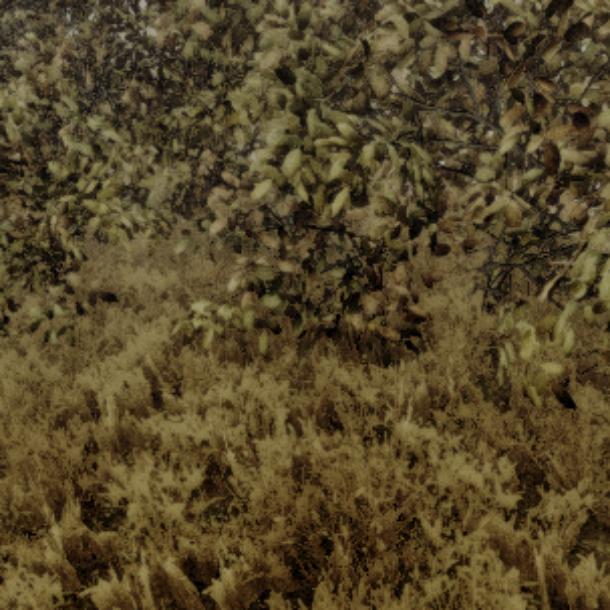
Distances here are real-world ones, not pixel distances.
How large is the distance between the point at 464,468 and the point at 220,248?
3.53 meters

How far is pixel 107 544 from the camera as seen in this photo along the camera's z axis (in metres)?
3.63

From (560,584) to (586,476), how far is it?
616 mm

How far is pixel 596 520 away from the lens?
3.58 m

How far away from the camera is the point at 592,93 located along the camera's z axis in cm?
409

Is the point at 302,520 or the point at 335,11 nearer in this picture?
the point at 302,520

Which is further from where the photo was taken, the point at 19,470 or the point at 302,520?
the point at 19,470

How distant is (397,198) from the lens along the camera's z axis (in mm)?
4009

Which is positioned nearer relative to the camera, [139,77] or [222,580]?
[222,580]

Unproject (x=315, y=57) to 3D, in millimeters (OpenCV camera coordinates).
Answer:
(45, -1442, 3721)

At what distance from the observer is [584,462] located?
11.4ft

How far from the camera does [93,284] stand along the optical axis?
4334mm

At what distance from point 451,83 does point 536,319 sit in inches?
64.7

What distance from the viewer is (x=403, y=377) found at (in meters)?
4.29

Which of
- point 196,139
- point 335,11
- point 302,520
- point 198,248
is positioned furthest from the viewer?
point 198,248

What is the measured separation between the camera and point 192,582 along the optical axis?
3.48 meters

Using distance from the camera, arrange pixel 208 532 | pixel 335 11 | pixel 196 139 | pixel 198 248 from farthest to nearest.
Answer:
pixel 198 248 → pixel 196 139 → pixel 335 11 → pixel 208 532

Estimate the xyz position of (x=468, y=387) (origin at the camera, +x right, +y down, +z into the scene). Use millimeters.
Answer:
(1078, 550, 4438)

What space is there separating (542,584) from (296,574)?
1.21 metres

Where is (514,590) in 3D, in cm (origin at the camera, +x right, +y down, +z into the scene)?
(82, 114, 266)

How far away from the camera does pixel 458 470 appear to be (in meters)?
3.49

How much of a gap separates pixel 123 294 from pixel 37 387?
5.31 feet

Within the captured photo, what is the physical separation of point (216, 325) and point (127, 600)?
7.49 feet
